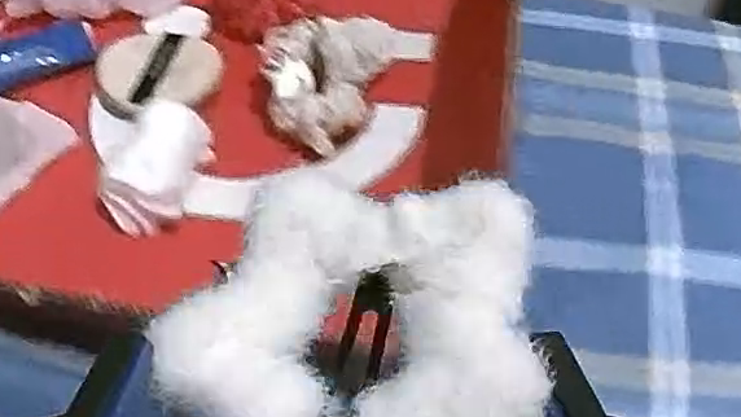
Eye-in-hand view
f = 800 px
If the blue tube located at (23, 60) were stacked directly on top of the white fluffy scrunchie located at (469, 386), which way would the blue tube have to shift sideways in the image: left or right? Return JSON.
Answer: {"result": "right"}
Which half, top or bottom, does the white cloth located at (145, 170) occupy after the frame is given a three-quarter turn clockwise? Return JSON.
Answer: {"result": "bottom"}
Would a gripper nudging the white cloth located at (145, 170) straight to the image's vertical midline push it left or right? Return JSON.
Answer: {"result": "right"}
To turn away from the blue tube, should the wrist camera pan left or right? Return JSON.
Answer: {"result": "right"}
